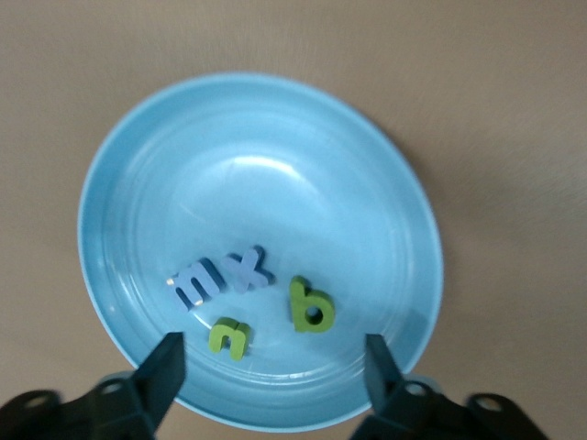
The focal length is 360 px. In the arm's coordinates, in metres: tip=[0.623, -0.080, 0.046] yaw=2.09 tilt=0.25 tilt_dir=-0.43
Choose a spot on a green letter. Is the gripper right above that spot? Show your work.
Green letter: pixel (313, 307)
Going straight down, the gripper lands at: (292, 317)
Error right in the picture ≈ 0.011 m
Error up in the picture ≈ 0.004 m
Picture right, in the arm's axes = (cos(yaw), sin(yaw)) = (cos(2.09), sin(2.09)) = (-0.496, 0.868)
Picture up, in the arm's axes = (-sin(yaw), cos(yaw)) = (-0.868, -0.496)
Move = error right × picture right + error up × picture up = 0.011 × (-0.496, 0.868) + 0.004 × (-0.868, -0.496) = (-0.009, 0.008) m
Goal = tip + move = (0.623, -0.080) + (-0.009, 0.008) = (0.614, -0.072) m
Length of the move = √((-0.009)² + 0.008²) = 0.012 m
Lined up (within 0.02 m)? 0.012 < 0.02, so yes
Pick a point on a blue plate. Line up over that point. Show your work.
Blue plate: pixel (231, 162)
Going straight down, the gripper lands at: (292, 317)
Error right in the picture ≈ -0.032 m
Error up in the picture ≈ 0.086 m
Picture right, in the arm's axes = (cos(yaw), sin(yaw)) = (cos(2.09), sin(2.09)) = (-0.496, 0.868)
Picture up, in the arm's axes = (-sin(yaw), cos(yaw)) = (-0.868, -0.496)
Move = error right × picture right + error up × picture up = -0.032 × (-0.496, 0.868) + 0.086 × (-0.868, -0.496) = (-0.059, -0.070) m
Goal = tip + move = (0.623, -0.080) + (-0.059, -0.070) = (0.564, -0.150) m
Length of the move = √((-0.059)² + (-0.070)²) = 0.092 m
Lined up to begin with (within 0.02 m)? 0.092 ≥ 0.02, so no
